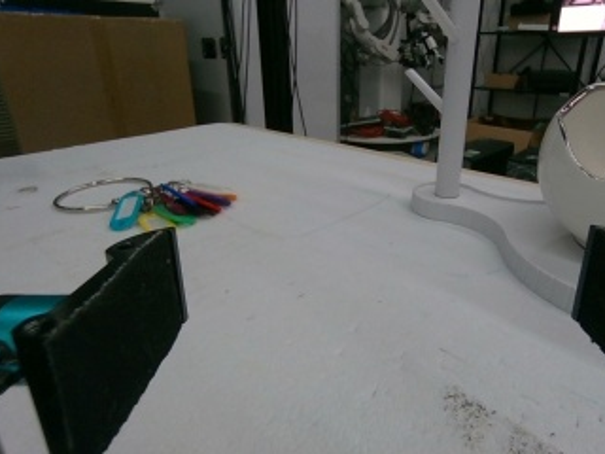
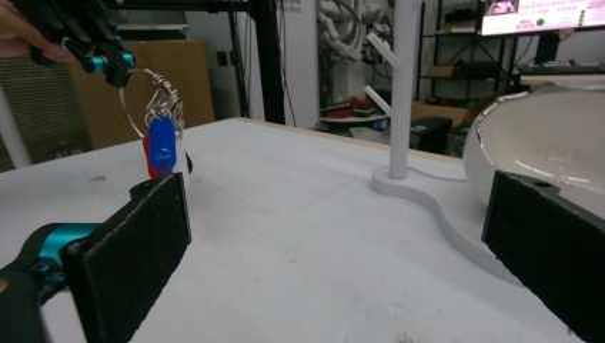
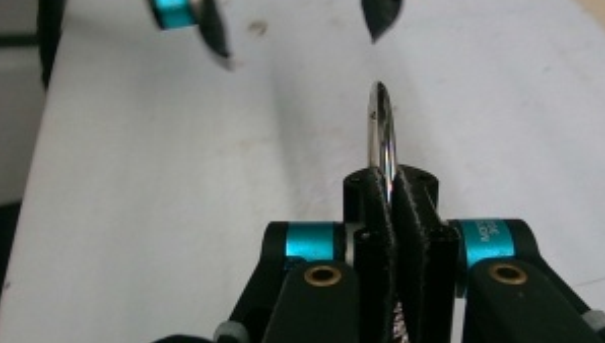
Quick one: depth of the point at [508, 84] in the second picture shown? About 214.2 centimetres.
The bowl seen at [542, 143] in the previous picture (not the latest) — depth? Close to 27.5 centimetres.
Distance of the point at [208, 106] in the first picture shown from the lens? About 244.3 centimetres.
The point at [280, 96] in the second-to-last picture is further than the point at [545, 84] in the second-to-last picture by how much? The gap is 125.7 centimetres.
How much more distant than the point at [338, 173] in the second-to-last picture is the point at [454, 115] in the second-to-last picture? By about 187.9 centimetres.
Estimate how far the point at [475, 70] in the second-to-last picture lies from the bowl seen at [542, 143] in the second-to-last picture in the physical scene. The distance is about 279.3 centimetres.
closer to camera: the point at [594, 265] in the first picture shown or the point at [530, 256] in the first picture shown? Going with the point at [594, 265] in the first picture shown.
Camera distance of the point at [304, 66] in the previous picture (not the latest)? Depth: 259.7 centimetres.
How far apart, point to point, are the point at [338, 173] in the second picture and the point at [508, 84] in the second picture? Looks like 230.1 centimetres.
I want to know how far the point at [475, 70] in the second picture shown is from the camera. The point at [475, 70] in the second picture shown sits about 262.4 centimetres away.
